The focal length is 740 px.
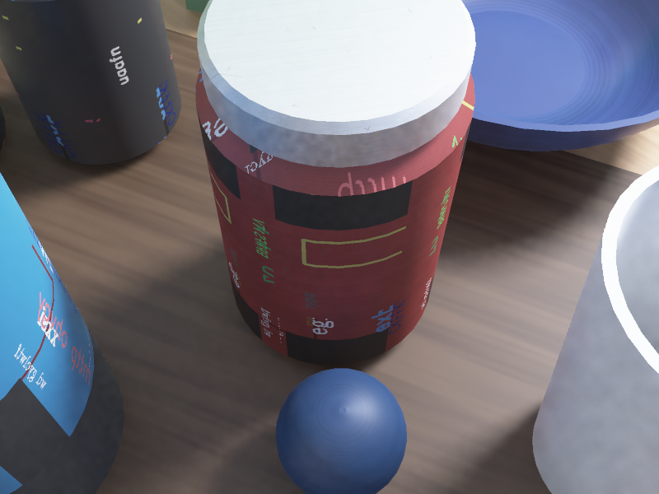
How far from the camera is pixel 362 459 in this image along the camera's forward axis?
0.21 metres

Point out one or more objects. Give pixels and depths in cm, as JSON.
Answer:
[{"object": "jar", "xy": [334, 161], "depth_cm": 16.9}]

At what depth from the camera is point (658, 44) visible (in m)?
0.33

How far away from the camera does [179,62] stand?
0.34m

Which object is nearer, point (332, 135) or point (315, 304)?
point (332, 135)

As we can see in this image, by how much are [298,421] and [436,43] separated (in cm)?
11.0

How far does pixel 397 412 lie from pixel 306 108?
100 mm

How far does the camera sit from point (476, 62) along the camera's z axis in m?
0.34

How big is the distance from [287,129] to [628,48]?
0.769 feet

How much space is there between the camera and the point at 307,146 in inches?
6.53

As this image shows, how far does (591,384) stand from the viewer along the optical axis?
0.569ft

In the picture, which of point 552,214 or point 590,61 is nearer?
point 552,214

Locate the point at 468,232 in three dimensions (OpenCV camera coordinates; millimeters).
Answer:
(55, -6, 293)

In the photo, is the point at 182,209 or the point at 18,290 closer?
the point at 18,290

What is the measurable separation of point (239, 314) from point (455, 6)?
0.14 meters

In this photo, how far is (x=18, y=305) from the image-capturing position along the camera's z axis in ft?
0.54

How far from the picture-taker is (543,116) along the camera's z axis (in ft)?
1.05

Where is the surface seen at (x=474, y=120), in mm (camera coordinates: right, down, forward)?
(51, -44, 260)
